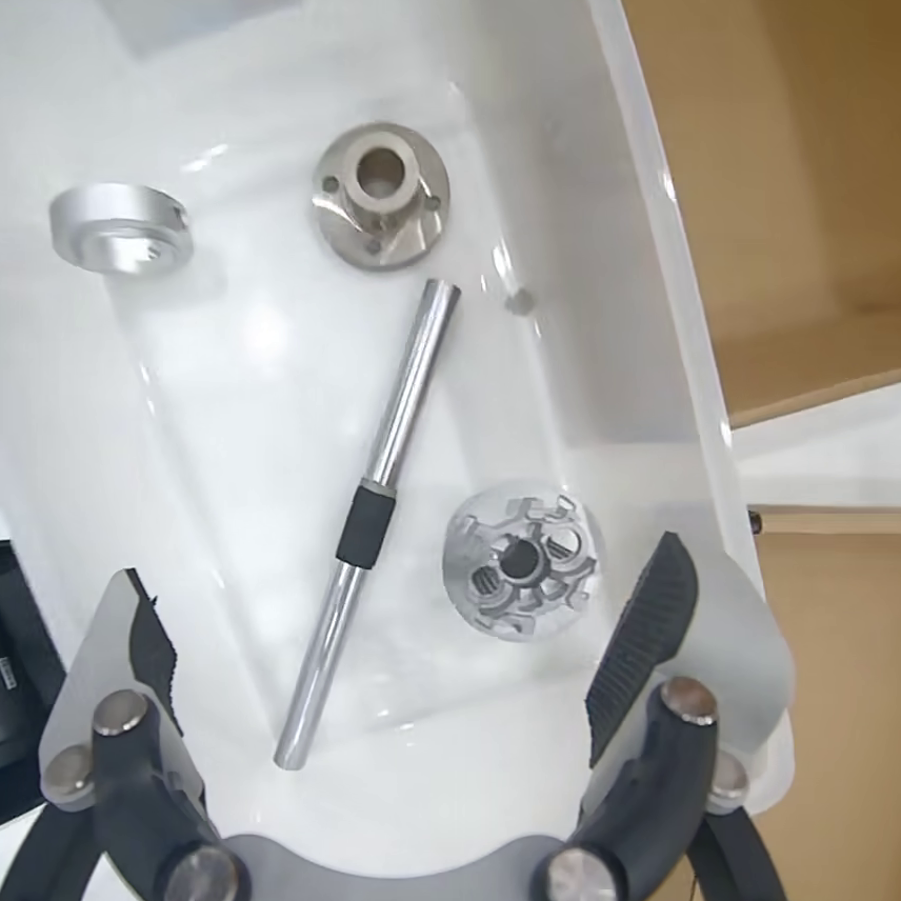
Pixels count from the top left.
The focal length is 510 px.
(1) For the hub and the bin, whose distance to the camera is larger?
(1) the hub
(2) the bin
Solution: (2) the bin
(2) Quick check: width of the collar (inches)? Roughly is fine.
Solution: 2 in
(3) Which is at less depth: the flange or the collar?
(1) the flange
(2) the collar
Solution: (2) the collar
